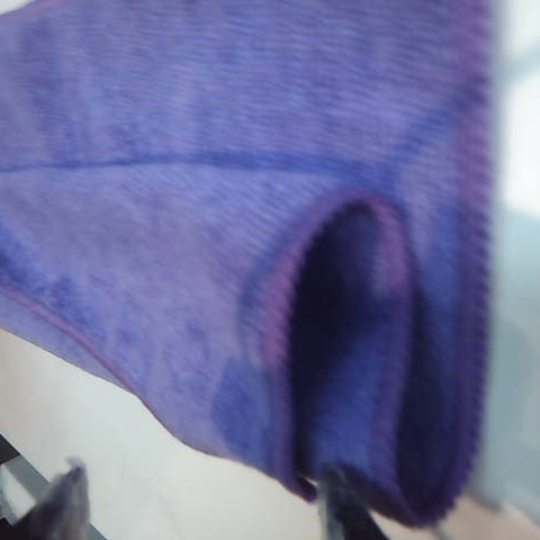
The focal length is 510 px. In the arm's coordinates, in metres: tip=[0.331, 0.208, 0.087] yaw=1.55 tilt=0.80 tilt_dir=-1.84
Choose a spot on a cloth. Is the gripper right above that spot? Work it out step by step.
Cloth: at (216, 201)
Where the gripper would land: (327, 391)
Gap right in the picture ≈ -0.035 m
Gap up in the picture ≈ 0.039 m
Picture right, in the arm's axes = (cos(yaw), sin(yaw)) = (cos(1.55), sin(1.55)) = (0.021, 1.000)
Picture up, in the arm's axes = (-sin(yaw), cos(yaw)) = (-1.000, 0.021)
Move = gap right × picture right + gap up × picture up = -0.035 × (0.021, 1.000) + 0.039 × (-1.000, 0.021) = (-0.040, -0.034) m
New position = tip + move = (0.331, 0.208) + (-0.040, -0.034) = (0.291, 0.174) m
Length of the move = √((-0.040)² + (-0.034)²) = 0.052 m
Lined up (within 0.02 m)? 0.052 ≥ 0.02, so no
